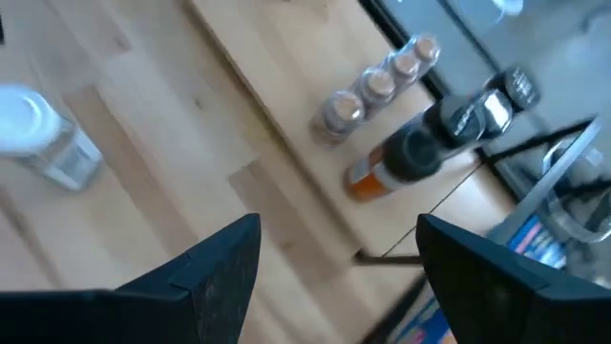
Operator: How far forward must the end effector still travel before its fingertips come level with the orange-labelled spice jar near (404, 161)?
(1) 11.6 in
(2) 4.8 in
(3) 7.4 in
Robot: 2
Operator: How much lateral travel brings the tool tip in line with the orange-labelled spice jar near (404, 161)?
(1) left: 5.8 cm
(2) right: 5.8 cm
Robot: 2
